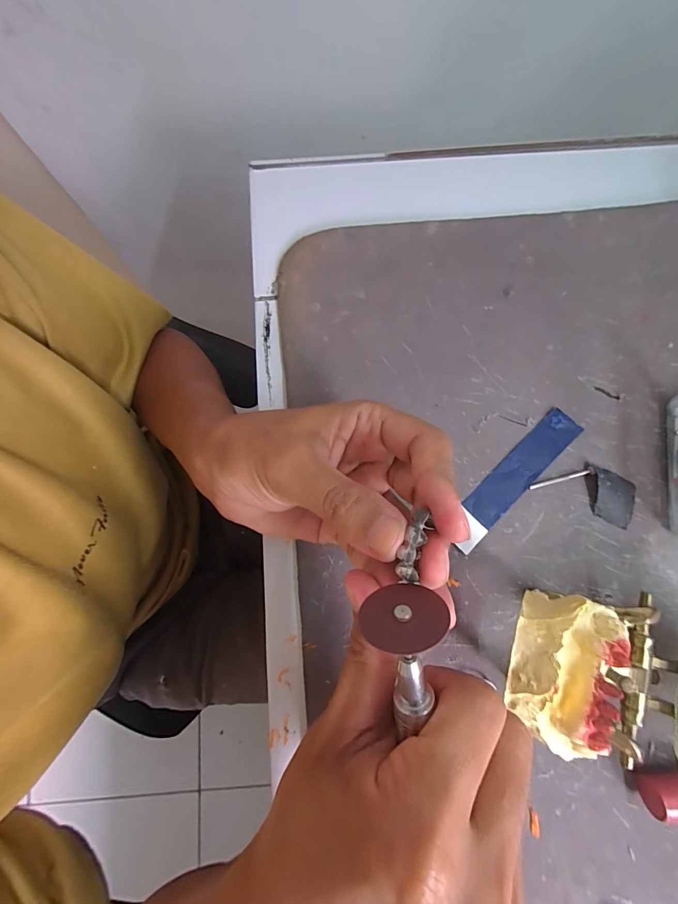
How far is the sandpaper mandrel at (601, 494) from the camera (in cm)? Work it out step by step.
Opposite edges: (533, 483), (629, 524)
True span ≈ 6.0 cm
Span in the image = √((629 - 533)² + (524 - 483)²) = 104 px
Focal length ≈ 370 px
Distance from the camera = focal length · true span / span in the image = 370 · 6.0 / 104 = 21.3 cm
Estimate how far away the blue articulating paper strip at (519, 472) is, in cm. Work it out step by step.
Opposite edges: (573, 419), (456, 546)
True span ≈ 10.1 cm
Span in the image = √((573 - 456)² + (546 - 419)²) = 173 px
Distance from the camera = focal length · true span / span in the image = 370 · 10.1 / 173 = 21.6 cm
